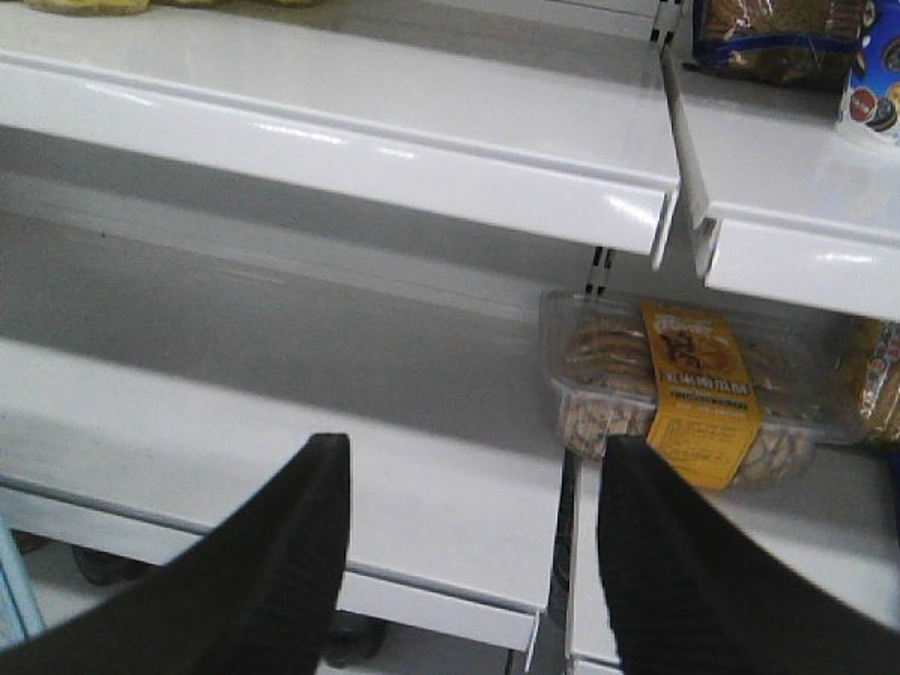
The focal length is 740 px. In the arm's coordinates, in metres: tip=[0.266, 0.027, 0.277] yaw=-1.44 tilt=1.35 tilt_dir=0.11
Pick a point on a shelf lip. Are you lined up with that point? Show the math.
Shelf lip: pixel (538, 146)
Where the gripper would land if lowered straight down: below the image
Error right in the image ~ 0.030 m
Error up in the image ~ 0.237 m
Image right, in the arm's axes = (cos(yaw), sin(yaw)) = (cos(-1.44), sin(-1.44)) = (0.130, -0.991)
Image up, in the arm's axes = (-sin(yaw), cos(yaw)) = (0.991, 0.130)
Move = error right * image right + error up * image up = 0.030 * (0.130, -0.991) + 0.237 * (0.991, 0.130) = (0.239, 0.001) m
Goal = tip + move = (0.266, 0.027) + (0.239, 0.001) = (0.505, 0.028) m
Distance to move = sqrt(0.239**2 + 0.001**2) = 0.239 m
Lined up (within 0.02 m)? 0.239 >= 0.02, so no
